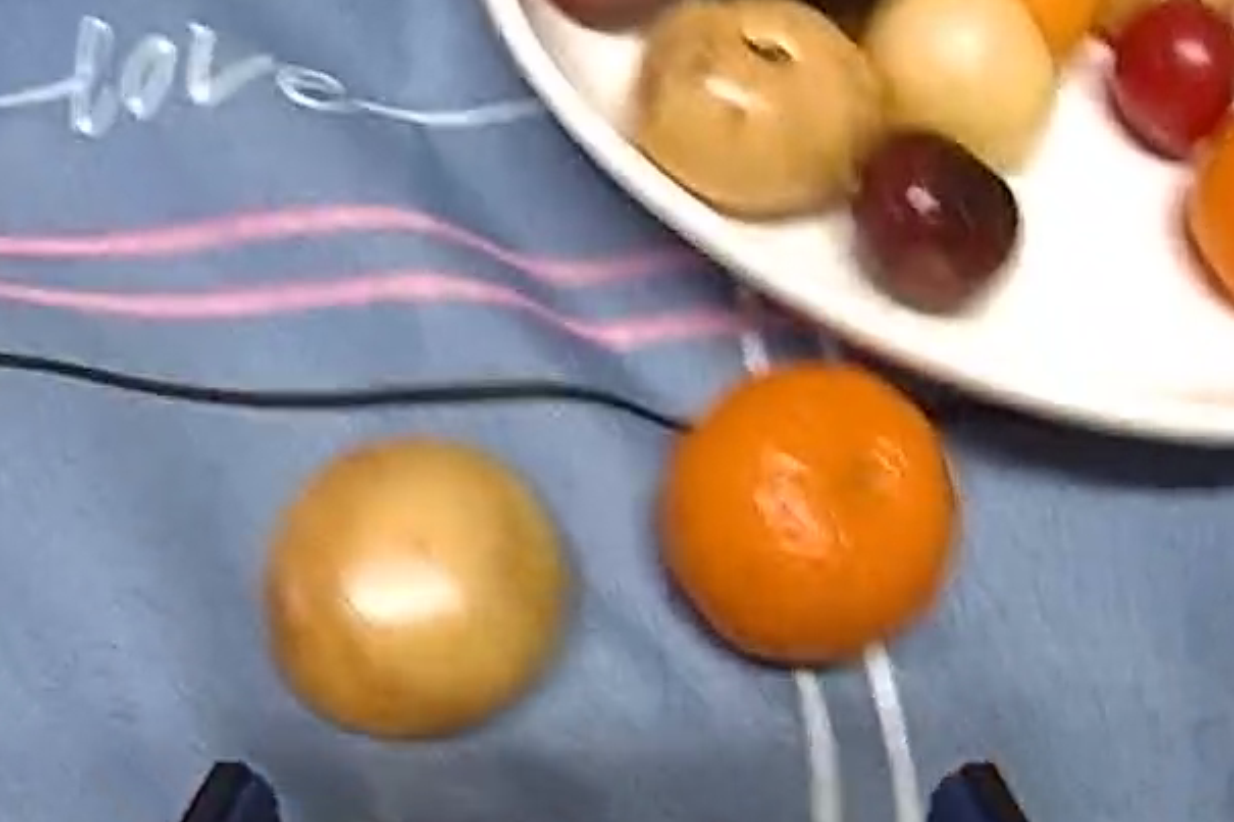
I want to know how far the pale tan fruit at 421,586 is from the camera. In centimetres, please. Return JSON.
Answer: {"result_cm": 17.6}
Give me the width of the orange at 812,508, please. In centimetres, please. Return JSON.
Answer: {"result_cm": 4.6}
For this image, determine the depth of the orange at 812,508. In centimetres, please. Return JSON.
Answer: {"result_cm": 17.7}
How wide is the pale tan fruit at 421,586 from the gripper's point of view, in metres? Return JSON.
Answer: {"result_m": 0.046}
